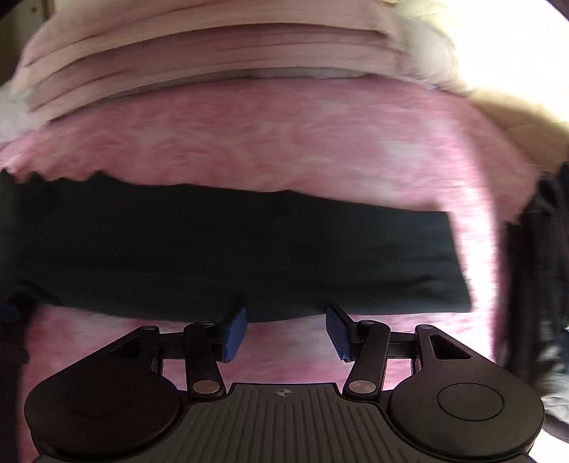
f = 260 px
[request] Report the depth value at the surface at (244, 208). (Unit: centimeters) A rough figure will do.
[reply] 18 centimeters.
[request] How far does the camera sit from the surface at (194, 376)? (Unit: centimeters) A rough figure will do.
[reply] 6 centimeters.
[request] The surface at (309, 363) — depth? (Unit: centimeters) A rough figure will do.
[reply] 13 centimeters.
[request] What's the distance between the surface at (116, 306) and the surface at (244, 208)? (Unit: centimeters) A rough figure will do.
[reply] 11 centimeters.
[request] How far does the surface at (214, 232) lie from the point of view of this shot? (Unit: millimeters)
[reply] 176 millimeters.
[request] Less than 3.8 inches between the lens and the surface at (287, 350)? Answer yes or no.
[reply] No.
